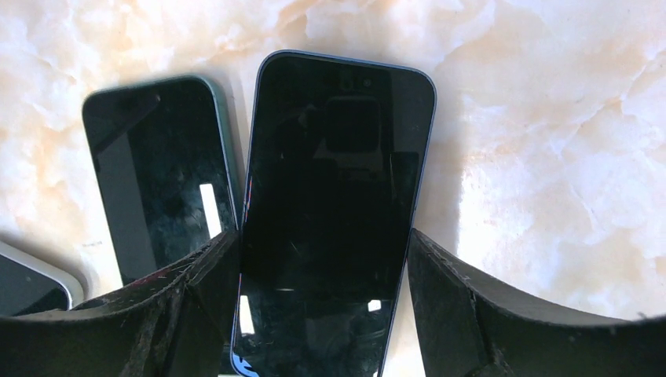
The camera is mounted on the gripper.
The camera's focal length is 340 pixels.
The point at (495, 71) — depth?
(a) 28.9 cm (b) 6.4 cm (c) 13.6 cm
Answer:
c
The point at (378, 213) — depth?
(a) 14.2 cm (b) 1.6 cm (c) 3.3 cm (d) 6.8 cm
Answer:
a
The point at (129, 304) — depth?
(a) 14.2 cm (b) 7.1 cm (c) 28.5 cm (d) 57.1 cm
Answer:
b
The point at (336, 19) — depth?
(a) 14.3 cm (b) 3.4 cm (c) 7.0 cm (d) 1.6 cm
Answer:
a
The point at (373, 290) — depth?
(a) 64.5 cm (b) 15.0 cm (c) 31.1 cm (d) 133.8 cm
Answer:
b
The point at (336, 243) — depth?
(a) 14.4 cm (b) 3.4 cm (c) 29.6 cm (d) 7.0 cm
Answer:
a
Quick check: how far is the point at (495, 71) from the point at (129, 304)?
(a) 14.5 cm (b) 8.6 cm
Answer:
a
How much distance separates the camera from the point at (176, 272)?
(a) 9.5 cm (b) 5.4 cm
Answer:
a
